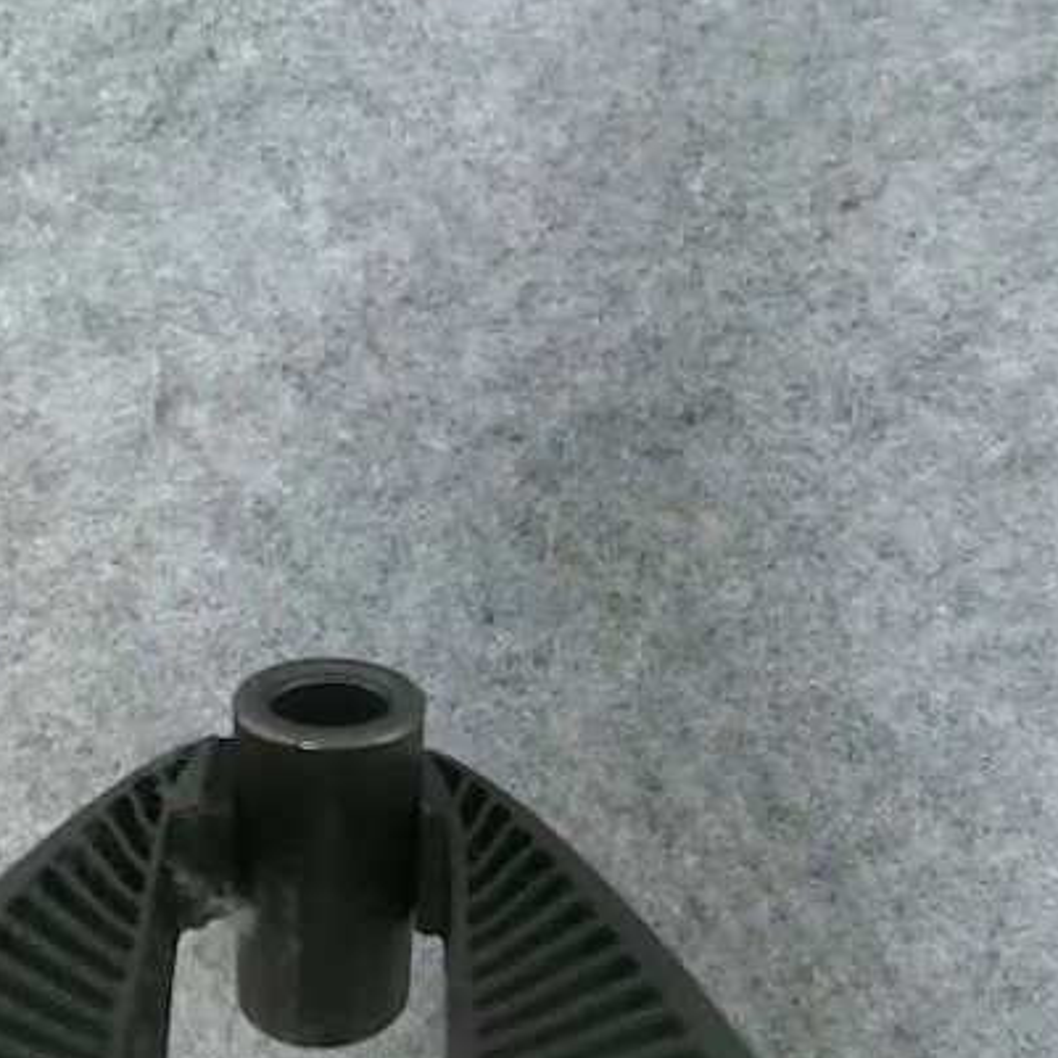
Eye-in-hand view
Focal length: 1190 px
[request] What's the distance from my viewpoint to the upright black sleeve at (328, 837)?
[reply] 11.9 cm
